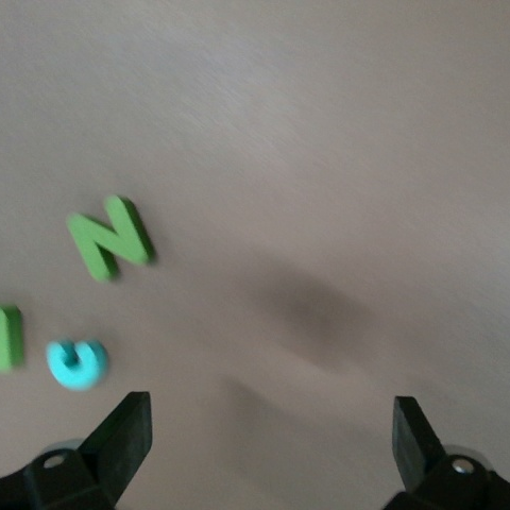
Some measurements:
<question>Tell me whether the small green letter at pixel (98, 241) is above or below the gripper axis in the wrist view, and how far.</question>
<answer>6.8 centimetres up</answer>
<question>Along the approach direction, how far is the small green letter at pixel (98, 241) past the fingertips?</question>
<answer>~2.9 centimetres</answer>
<question>Lateral offset, tool tip to the small green letter at pixel (98, 241)?</question>
<answer>8.1 centimetres to the left</answer>
